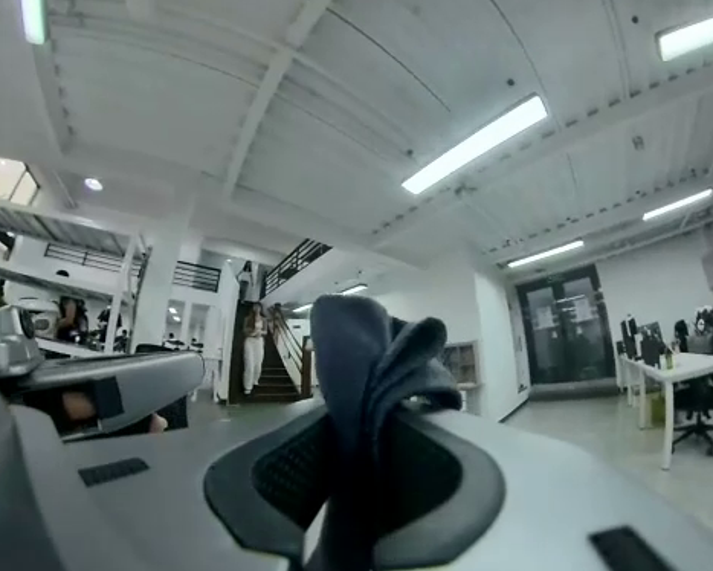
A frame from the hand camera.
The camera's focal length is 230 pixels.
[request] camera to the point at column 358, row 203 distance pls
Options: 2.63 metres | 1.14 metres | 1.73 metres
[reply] 2.63 metres
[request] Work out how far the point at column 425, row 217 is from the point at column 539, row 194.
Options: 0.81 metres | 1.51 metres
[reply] 1.51 metres
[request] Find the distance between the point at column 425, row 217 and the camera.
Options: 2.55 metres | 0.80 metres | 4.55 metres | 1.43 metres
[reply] 2.55 metres
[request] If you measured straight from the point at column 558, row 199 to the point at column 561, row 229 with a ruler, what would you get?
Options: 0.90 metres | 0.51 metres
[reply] 0.90 metres
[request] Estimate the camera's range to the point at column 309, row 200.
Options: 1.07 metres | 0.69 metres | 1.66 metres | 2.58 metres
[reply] 2.58 metres
